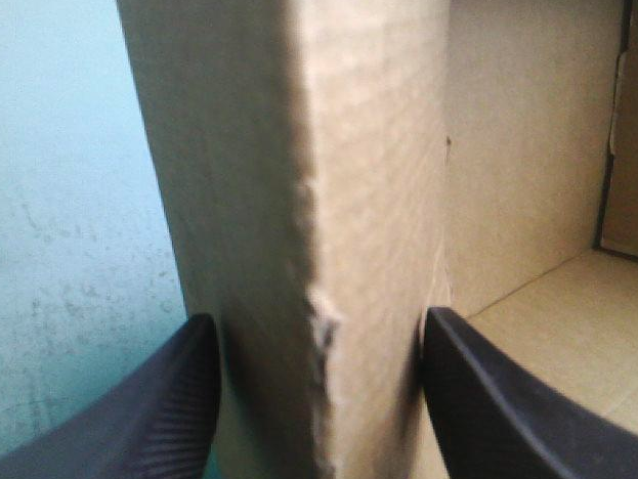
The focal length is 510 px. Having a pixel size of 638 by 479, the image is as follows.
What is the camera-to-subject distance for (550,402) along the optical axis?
0.080m

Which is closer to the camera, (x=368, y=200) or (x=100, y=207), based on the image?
(x=368, y=200)

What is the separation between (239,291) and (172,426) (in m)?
0.026

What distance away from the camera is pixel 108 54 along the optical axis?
0.432 meters

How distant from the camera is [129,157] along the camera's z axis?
400 mm

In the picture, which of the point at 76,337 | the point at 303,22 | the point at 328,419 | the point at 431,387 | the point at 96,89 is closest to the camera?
the point at 303,22

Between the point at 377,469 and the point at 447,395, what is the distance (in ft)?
0.063

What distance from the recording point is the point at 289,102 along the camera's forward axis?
2.54 inches

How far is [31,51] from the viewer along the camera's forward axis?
39.9cm

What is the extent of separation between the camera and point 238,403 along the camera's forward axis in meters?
0.125

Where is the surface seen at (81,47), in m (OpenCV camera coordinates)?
(-0.200, -0.162, 0.423)

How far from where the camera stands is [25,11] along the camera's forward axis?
0.411 m

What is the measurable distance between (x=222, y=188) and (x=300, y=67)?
0.034 metres

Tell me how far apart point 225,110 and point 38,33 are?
16.53 inches

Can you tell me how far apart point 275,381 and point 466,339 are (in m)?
0.037

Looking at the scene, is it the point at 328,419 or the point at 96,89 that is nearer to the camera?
the point at 328,419

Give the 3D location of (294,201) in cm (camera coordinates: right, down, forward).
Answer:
(-0.3, -0.5, 6.9)

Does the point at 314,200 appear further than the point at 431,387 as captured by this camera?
No

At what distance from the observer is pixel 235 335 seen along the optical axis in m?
0.110

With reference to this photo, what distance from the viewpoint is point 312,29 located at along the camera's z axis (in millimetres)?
62

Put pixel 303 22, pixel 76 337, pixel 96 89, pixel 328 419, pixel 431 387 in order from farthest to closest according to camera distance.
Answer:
1. pixel 96 89
2. pixel 76 337
3. pixel 431 387
4. pixel 328 419
5. pixel 303 22

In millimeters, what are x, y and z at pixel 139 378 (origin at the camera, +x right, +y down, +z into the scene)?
(-30, 23, 87)

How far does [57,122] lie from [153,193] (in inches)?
3.48
